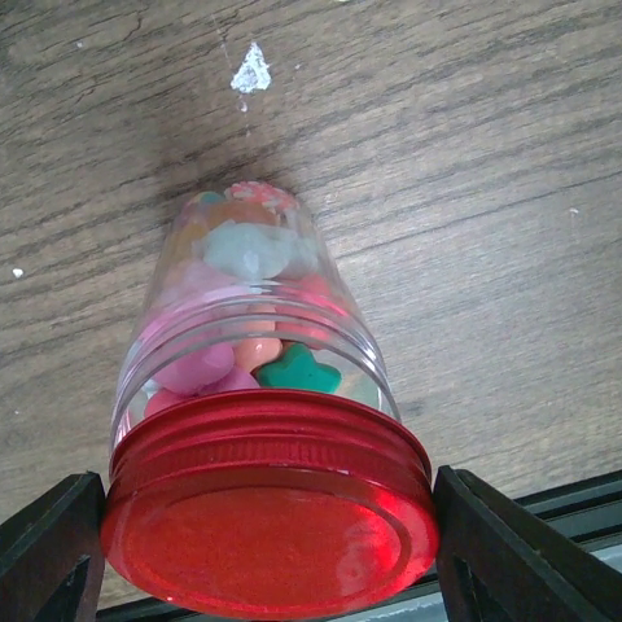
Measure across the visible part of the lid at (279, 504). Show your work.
Real size ~ 5.4 cm
Edge pixels: (108, 504), (432, 504)
Apparent size = 432 - 108 = 324 px
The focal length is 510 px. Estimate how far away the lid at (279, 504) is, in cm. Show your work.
Depth = focal length * real size / apparent size = 510 * 5.4 / 324 = 8.5 cm
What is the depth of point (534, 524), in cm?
6.8
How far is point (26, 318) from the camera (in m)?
0.219
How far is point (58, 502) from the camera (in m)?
0.077
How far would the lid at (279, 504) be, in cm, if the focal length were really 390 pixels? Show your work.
Depth = focal length * real size / apparent size = 390 * 5.4 / 324 = 6.5 cm
